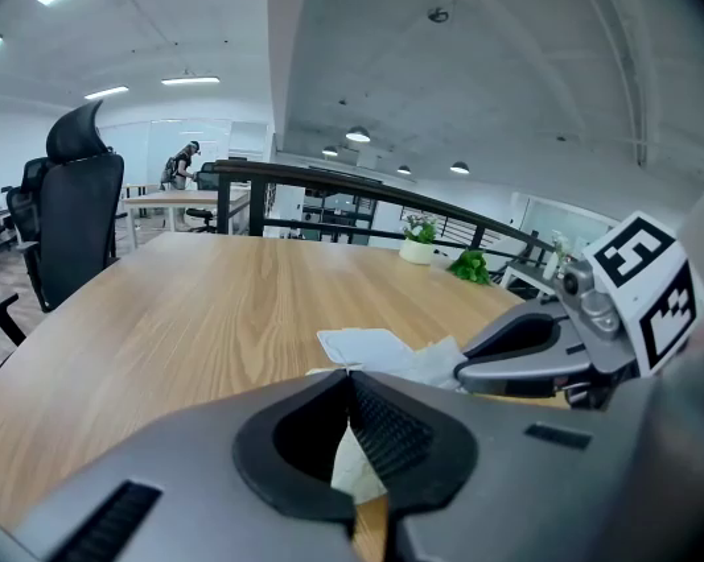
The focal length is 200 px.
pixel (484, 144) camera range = 13.6 ft
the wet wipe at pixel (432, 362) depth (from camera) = 0.5 ft
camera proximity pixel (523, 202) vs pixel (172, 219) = pixel (172, 219)
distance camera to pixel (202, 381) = 0.6 ft
